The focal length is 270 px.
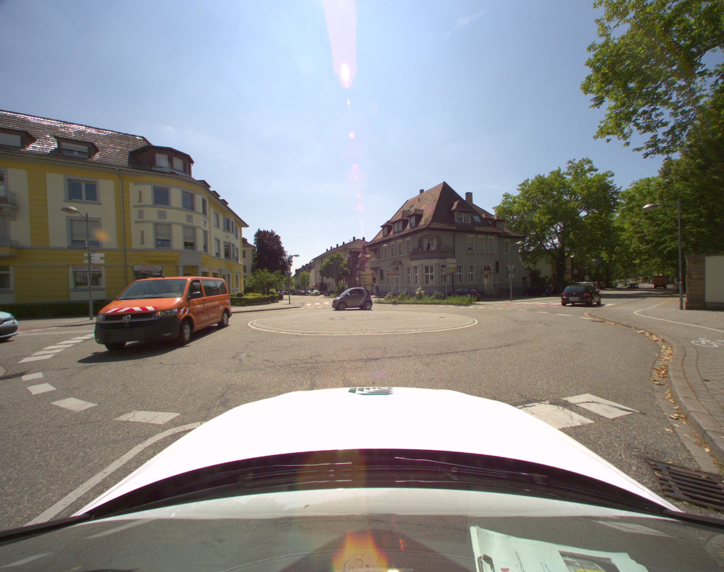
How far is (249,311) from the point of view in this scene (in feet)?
62.4

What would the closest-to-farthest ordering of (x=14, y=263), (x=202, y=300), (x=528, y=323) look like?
1. (x=202, y=300)
2. (x=528, y=323)
3. (x=14, y=263)

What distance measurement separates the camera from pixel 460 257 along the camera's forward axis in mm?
33367

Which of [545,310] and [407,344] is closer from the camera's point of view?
[407,344]

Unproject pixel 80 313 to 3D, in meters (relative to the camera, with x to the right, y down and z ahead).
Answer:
(-17.27, 1.72, 16.30)

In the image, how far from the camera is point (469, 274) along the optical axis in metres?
33.9

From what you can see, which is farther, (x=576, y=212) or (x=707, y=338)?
(x=576, y=212)

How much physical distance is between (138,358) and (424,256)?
1111 inches

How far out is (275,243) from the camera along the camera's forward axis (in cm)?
5374

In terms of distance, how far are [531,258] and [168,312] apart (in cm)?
5015

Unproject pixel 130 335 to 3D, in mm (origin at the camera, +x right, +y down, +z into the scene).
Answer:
(-5895, 1246, 6737)

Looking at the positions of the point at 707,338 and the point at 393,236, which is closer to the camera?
the point at 707,338

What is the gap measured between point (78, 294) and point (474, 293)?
110 ft

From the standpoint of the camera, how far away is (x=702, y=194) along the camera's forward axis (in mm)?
14618

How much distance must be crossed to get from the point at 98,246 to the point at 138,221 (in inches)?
128

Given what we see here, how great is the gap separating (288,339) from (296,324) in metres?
3.22

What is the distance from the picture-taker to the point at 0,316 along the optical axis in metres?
8.61

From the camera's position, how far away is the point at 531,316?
42.4 ft

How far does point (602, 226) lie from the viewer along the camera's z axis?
3572 centimetres

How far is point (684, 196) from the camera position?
51.5 feet

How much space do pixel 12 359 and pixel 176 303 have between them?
3785 mm

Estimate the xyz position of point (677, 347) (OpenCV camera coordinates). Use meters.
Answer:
(6.83, 1.37, 5.95)

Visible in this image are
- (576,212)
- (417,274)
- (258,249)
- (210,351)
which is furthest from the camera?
(258,249)
